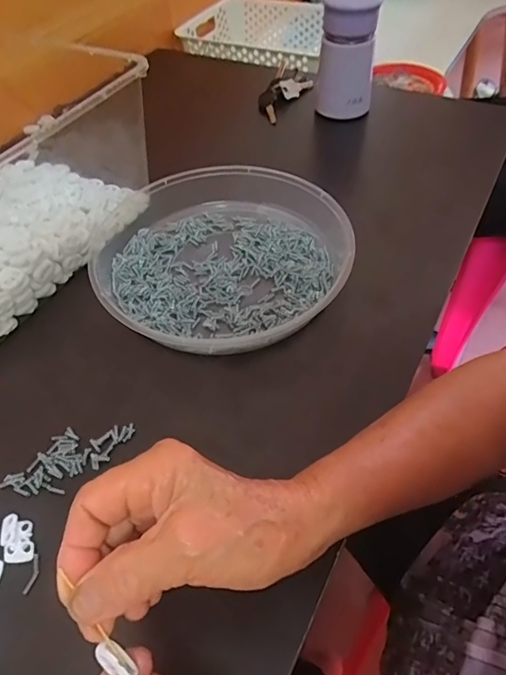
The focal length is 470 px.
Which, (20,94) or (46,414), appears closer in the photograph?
(46,414)

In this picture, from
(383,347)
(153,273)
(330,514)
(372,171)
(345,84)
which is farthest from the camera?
(372,171)

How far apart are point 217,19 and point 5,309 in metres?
0.877

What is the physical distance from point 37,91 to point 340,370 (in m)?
0.600

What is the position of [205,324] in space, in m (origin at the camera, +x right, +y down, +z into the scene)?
(-0.041, -0.012, 0.406)

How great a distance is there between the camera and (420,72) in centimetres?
93.0

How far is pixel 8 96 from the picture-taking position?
632 millimetres

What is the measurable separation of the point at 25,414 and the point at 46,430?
0.087 ft

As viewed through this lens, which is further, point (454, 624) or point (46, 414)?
point (46, 414)

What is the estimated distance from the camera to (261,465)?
12.82 inches

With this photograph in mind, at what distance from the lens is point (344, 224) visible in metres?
0.444

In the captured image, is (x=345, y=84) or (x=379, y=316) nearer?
(x=379, y=316)

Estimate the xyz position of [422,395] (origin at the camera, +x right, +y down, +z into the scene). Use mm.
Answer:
(108, 37, 296)

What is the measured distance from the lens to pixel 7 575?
28.9cm

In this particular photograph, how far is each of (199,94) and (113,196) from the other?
36.2 centimetres

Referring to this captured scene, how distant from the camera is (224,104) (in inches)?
30.39

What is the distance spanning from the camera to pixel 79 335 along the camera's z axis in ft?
1.342

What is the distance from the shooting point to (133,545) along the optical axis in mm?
202

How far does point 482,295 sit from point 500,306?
455 mm

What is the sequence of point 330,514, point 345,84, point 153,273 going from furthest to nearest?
point 345,84 > point 153,273 > point 330,514

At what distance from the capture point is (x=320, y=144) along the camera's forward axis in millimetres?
684

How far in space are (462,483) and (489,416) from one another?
44 mm

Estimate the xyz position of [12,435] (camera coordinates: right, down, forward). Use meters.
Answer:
(-0.181, 0.074, 0.352)
